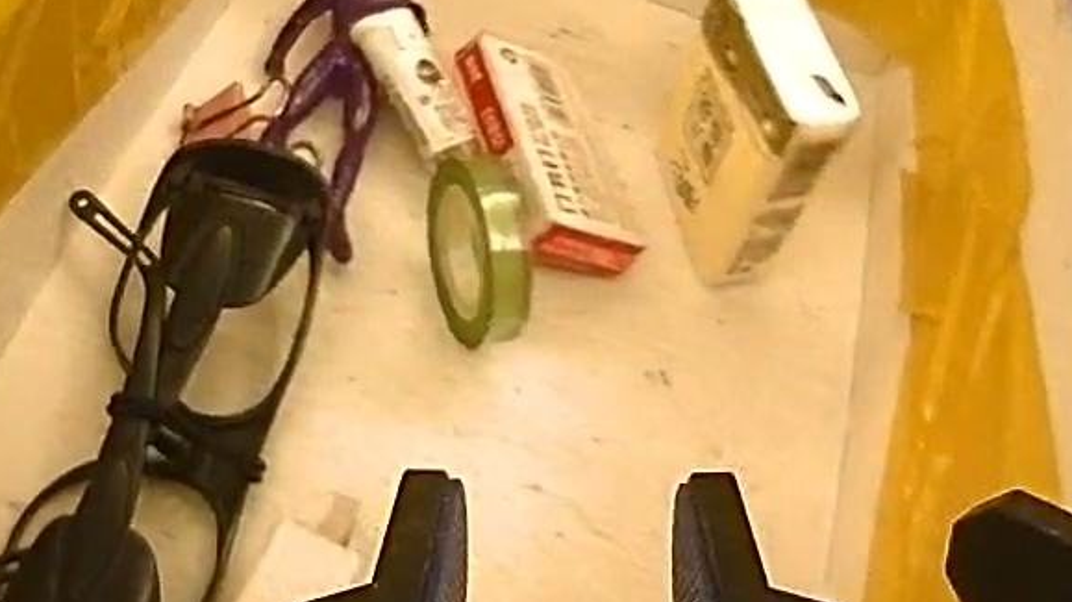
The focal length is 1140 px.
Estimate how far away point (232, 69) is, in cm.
32.4
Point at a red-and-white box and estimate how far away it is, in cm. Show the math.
Position in the image: (526, 108)
Edge pixels: (488, 35), (600, 275)
Size in pixels = √((600 − 488)² + (275 − 35)²) = 265 px
Real size ≈ 7.4 cm
Distance from the camera = focal length × real size ÷ size in pixels = 1140 × 7.4 ÷ 265 = 31.8 cm
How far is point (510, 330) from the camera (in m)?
0.270
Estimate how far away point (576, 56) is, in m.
0.362
